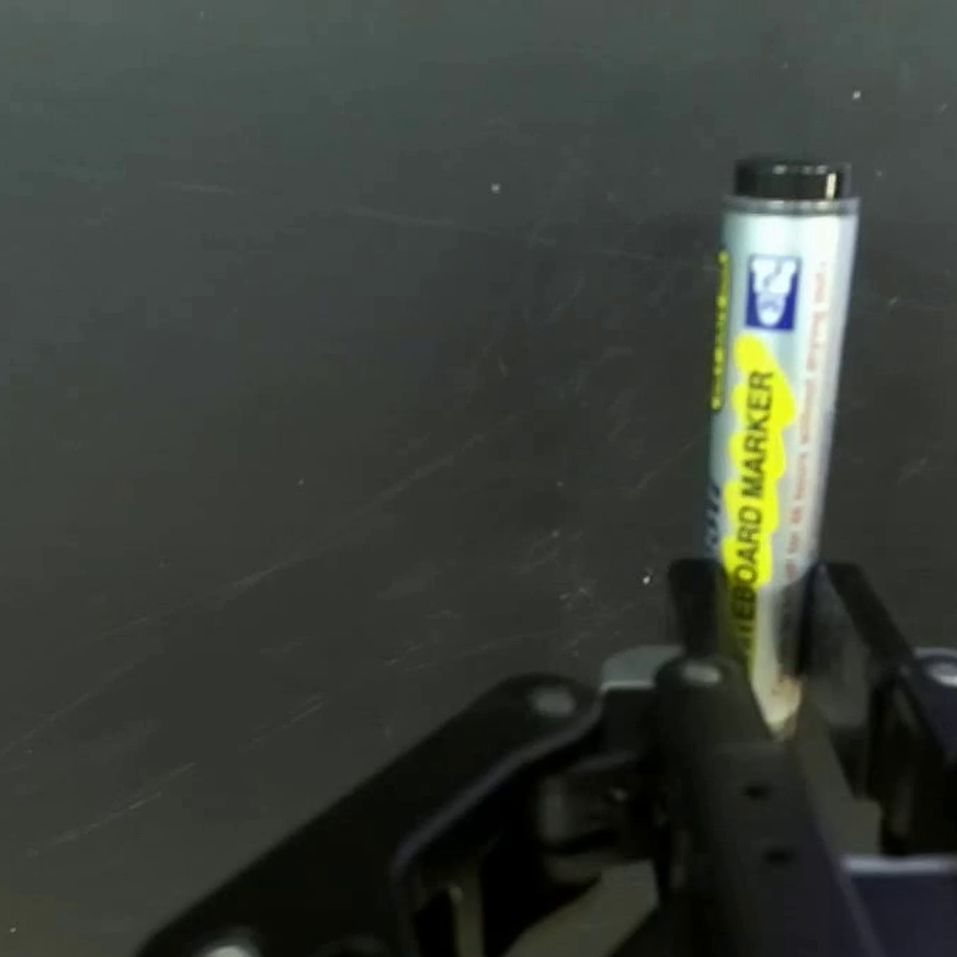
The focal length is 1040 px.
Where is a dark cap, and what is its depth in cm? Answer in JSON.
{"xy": [771, 179], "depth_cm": 14.0}
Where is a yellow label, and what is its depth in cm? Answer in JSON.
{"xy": [758, 396], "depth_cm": 15.2}
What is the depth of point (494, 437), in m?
0.21
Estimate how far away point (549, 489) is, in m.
0.22
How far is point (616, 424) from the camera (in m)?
0.21
